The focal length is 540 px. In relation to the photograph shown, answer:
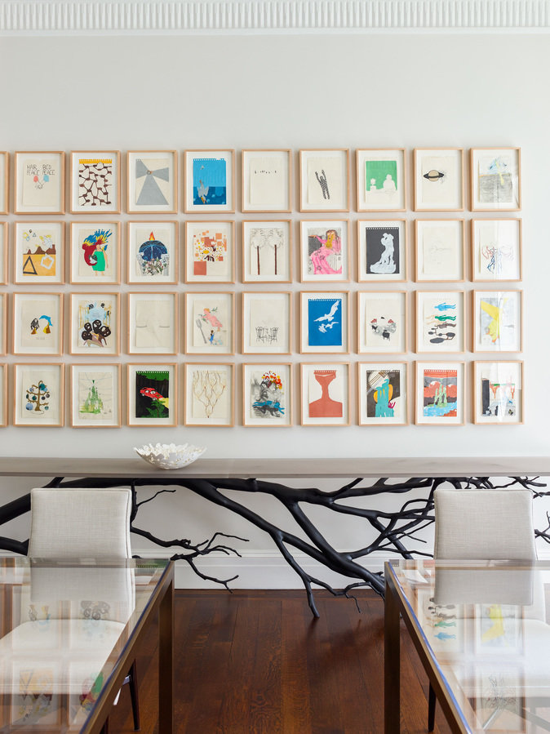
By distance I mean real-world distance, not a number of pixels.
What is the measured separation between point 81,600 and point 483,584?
1074 mm

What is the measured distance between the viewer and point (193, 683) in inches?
86.4

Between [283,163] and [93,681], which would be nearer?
[93,681]

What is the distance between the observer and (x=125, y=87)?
3086 millimetres

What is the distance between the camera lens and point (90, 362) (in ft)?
10.1

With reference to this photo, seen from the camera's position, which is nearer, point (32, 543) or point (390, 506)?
point (32, 543)

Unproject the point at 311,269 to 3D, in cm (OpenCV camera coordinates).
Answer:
(20, -55, 307)

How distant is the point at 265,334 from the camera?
3068mm

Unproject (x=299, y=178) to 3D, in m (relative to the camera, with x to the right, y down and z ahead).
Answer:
(0.14, -1.06, 3.07)

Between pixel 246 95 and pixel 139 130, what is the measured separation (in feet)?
2.07

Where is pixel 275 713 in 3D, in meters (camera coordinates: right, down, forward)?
(0.00, 1.28, 2.00)

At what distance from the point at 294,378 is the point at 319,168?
3.90 feet

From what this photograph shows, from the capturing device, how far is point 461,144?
3076mm

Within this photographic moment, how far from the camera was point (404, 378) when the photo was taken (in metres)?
3.07

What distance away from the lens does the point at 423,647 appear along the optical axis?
1.14 m

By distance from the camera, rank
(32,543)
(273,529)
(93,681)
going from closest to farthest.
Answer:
(93,681), (32,543), (273,529)

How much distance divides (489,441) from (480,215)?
4.19 feet

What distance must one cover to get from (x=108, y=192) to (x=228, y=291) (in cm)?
88

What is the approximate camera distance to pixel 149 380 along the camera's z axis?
10.1 ft

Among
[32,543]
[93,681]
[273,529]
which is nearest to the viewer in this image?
[93,681]

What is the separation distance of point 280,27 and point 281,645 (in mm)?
3234

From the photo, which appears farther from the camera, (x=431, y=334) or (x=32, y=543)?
(x=431, y=334)

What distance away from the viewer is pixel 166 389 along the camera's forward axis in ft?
10.1
